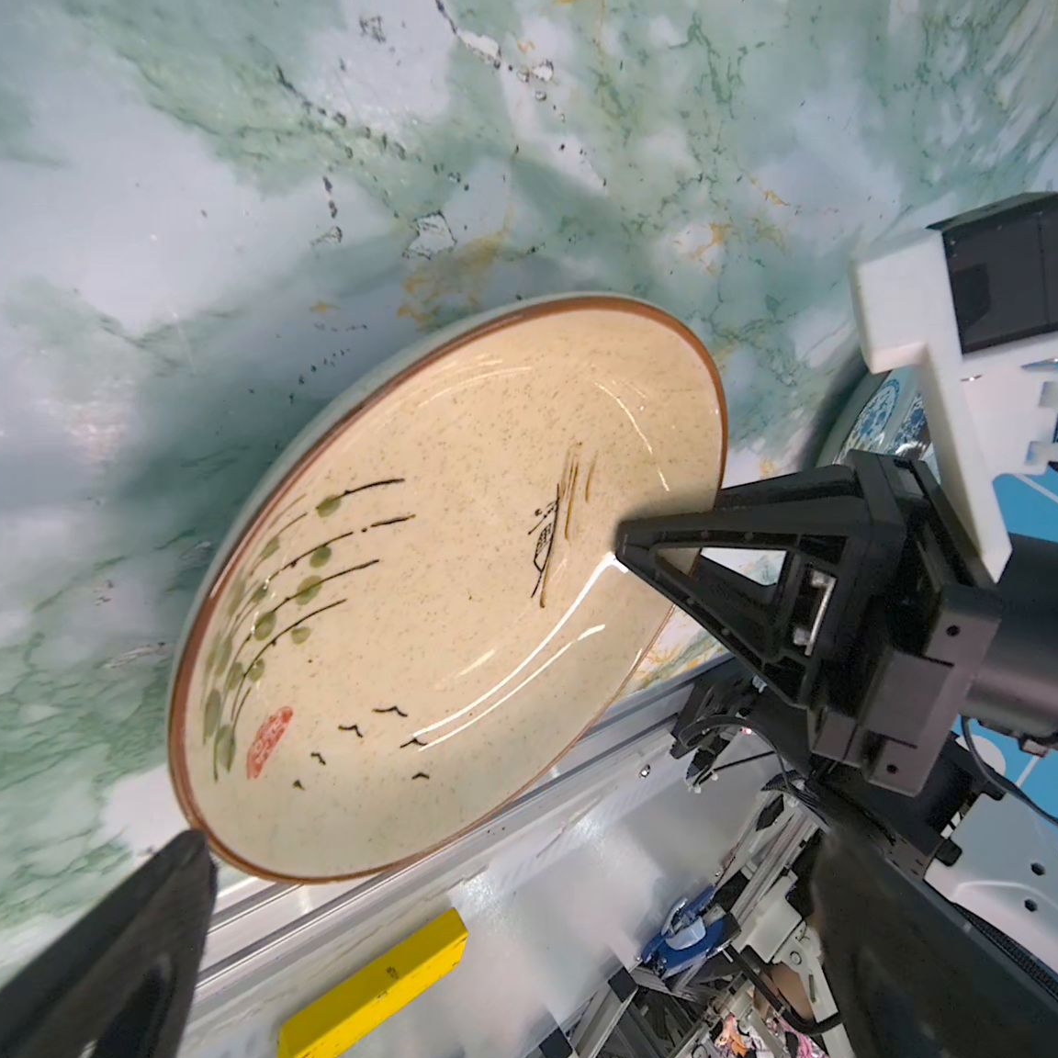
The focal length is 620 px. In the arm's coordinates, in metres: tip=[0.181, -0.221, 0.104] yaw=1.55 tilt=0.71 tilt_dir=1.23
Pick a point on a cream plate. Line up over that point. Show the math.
Cream plate: at (427, 625)
Where the gripper would land: (278, 562)
Offset right in the image ≈ 0.039 m
Offset up in the image ≈ -0.051 m
Image right, in the arm's axes = (cos(yaw), sin(yaw)) = (cos(1.55), sin(1.55)) = (0.021, 1.000)
Image up, in the arm's axes = (-sin(yaw), cos(yaw)) = (-1.000, 0.021)
Move = offset right × image right + offset up × image up = 0.039 × (0.021, 1.000) + (-0.051) × (-1.000, 0.021) = (0.052, 0.038) m
New position = tip + move = (0.181, -0.221) + (0.052, 0.038) = (0.233, -0.183) m
Length of the move = √(0.052² + 0.038²) = 0.064 m
Already lined up (within 0.02 m)? 0.064 ≥ 0.02, so no
